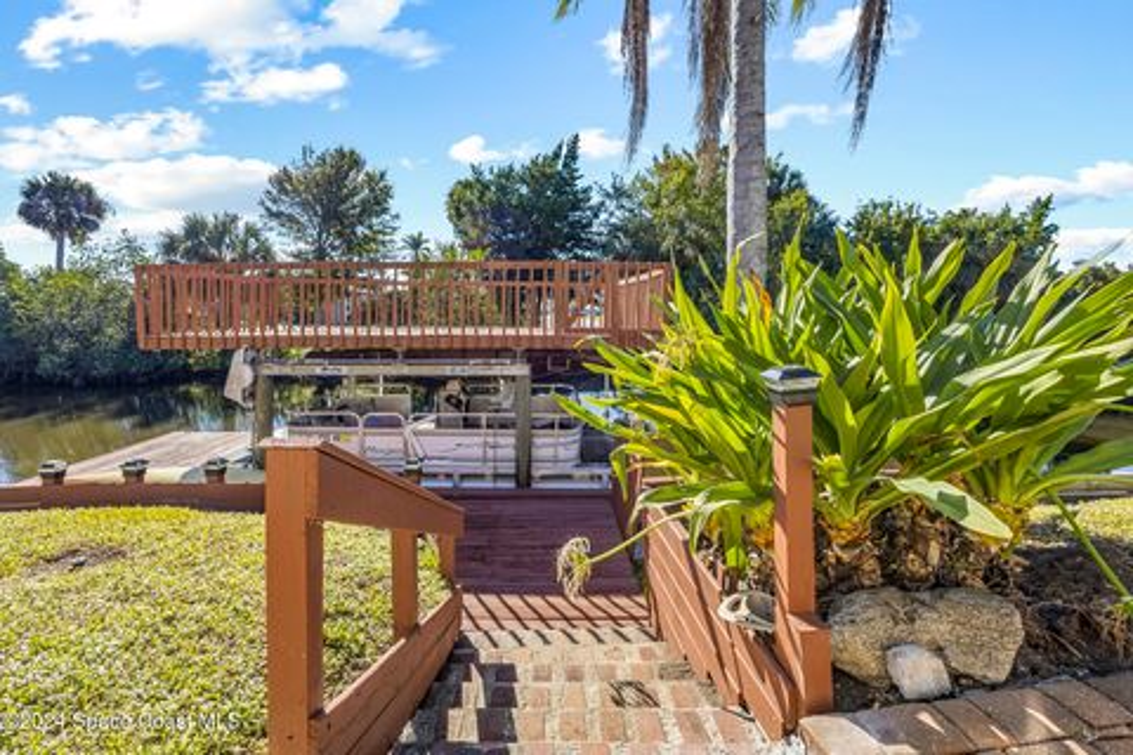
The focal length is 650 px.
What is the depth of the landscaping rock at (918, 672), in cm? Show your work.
Opposite edges: (887, 672), (949, 672)
Physical size ≈ 16.8 cm
Size in the image = 949 − 887 = 62 px
Depth = focal length × physical size / size in the image = 650 × 16.8 / 62 = 176.1 cm
